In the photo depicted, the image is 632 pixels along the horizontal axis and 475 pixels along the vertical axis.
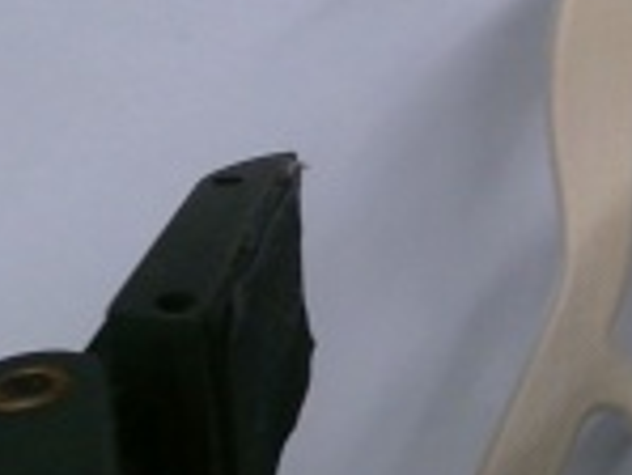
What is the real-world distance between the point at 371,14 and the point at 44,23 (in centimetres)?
7.0

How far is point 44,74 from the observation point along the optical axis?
202 mm

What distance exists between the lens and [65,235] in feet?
0.605

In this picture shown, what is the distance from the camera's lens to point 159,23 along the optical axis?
0.207 m

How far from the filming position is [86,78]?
20.1 cm

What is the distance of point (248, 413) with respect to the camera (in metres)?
0.085

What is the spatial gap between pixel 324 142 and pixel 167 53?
40 millimetres

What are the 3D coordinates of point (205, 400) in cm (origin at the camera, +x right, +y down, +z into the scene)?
(-0.9, 1.4, 7.9)

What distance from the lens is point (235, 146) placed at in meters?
0.191

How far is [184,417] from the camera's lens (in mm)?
80

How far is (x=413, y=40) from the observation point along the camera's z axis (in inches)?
7.94

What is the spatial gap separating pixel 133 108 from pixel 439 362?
8.3 cm

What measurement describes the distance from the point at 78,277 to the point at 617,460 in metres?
0.105

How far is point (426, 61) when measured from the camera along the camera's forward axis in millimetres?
199

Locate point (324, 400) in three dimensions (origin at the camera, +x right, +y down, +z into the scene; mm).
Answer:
(2, 29, 167)

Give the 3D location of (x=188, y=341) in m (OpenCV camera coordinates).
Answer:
(-0.010, 0.009, 0.078)
